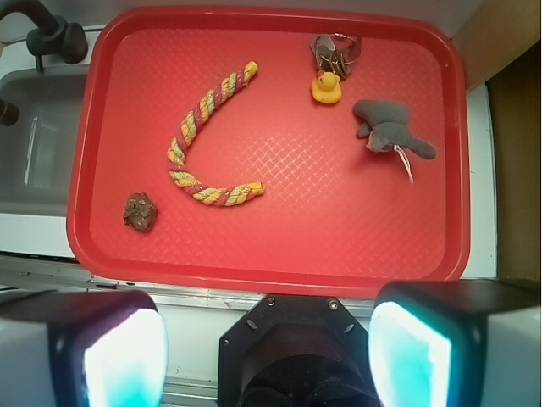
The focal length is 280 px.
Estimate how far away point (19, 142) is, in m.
0.320
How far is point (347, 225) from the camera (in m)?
0.294
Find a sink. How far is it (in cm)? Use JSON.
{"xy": [34, 145], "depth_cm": 31.8}
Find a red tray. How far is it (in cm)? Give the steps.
Location: (280, 254)
Opposite edges: (78, 137), (467, 163)
Span in the image = sqrt((467 - 78)^2 + (163 - 137)^2) = 390 px
True span ≈ 42.5 cm
Depth = focal length * true span / span in the image = 280 * 42.5 / 390 = 30.5 cm
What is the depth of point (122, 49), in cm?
32.5
